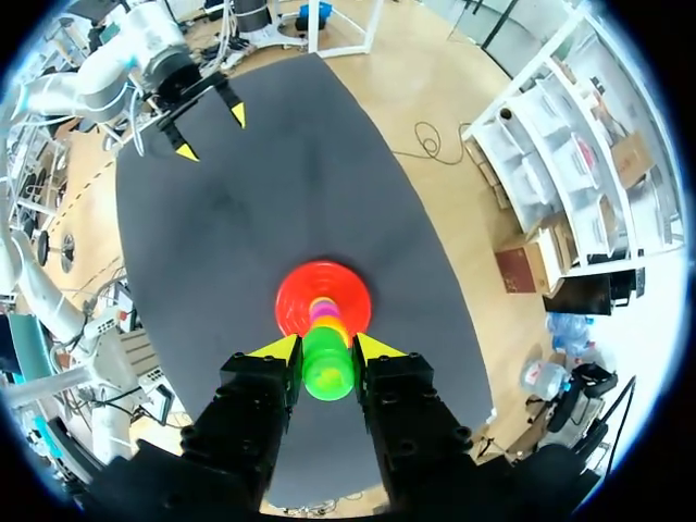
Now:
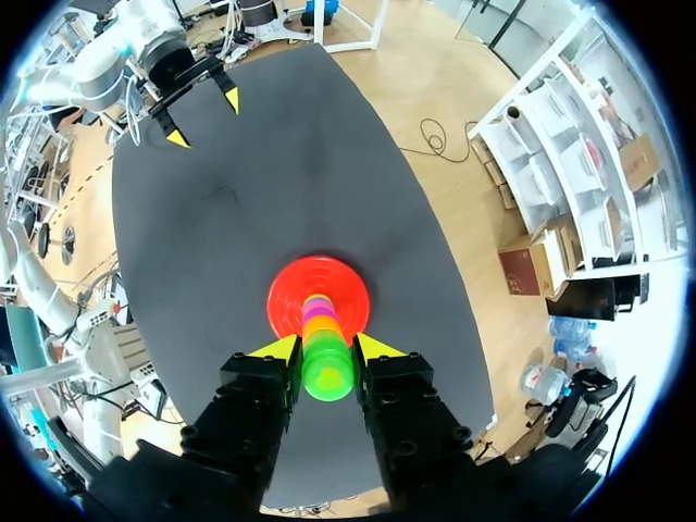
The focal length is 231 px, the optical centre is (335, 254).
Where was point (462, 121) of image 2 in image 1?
[456, 123]
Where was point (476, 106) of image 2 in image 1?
[469, 107]
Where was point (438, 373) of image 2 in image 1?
[437, 373]
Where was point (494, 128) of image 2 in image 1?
[487, 130]
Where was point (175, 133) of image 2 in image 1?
[184, 147]
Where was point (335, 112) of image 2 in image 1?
[334, 123]
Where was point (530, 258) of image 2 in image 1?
[525, 256]
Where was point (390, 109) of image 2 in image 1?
[385, 113]
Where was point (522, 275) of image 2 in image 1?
[518, 274]
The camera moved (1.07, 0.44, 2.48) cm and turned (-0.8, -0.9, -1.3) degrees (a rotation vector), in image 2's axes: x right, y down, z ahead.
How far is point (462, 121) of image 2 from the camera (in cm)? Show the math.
Same point in image 1: (456, 123)
Lens distortion: too large to triangulate
Depth by eye: about 128.9 cm
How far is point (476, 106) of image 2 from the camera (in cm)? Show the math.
Same point in image 1: (469, 107)
Lens distortion: too large to triangulate
Depth by eye: about 131.9 cm
